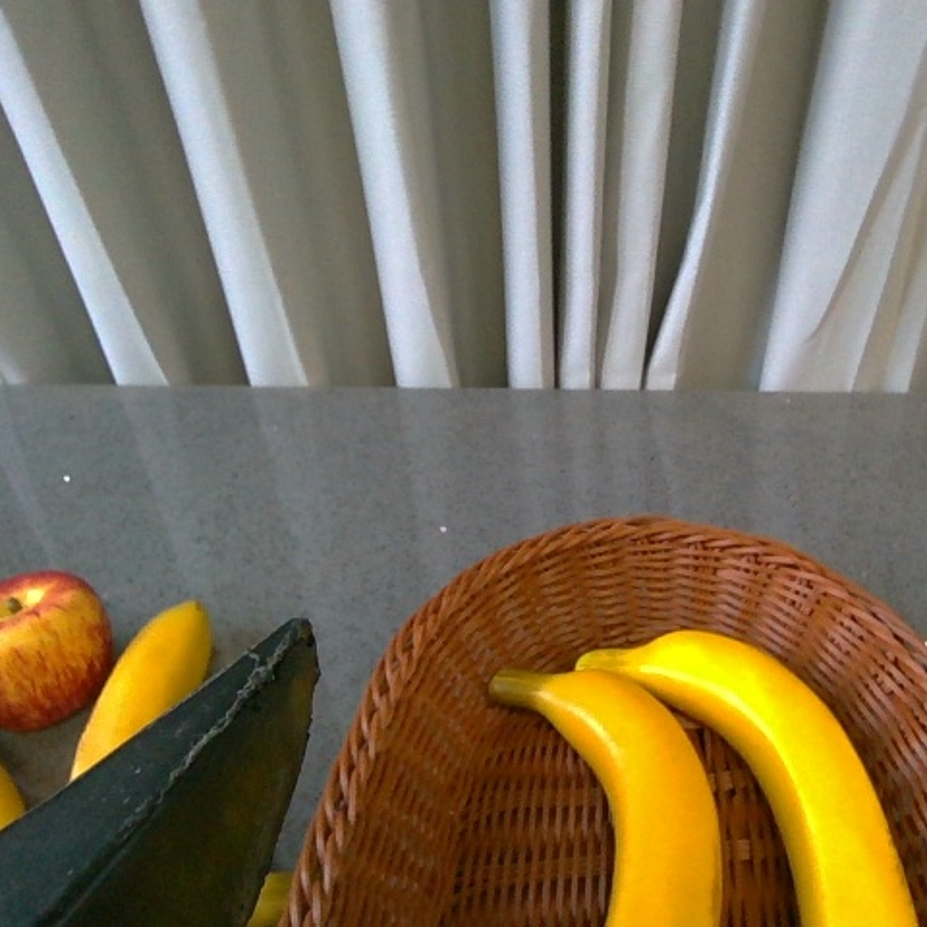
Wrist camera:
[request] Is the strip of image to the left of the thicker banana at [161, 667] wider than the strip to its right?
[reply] No
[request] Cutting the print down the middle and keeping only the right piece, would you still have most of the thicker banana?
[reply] No
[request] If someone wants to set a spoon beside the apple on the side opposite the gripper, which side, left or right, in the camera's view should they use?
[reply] Left
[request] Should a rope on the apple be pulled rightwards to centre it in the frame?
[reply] Yes
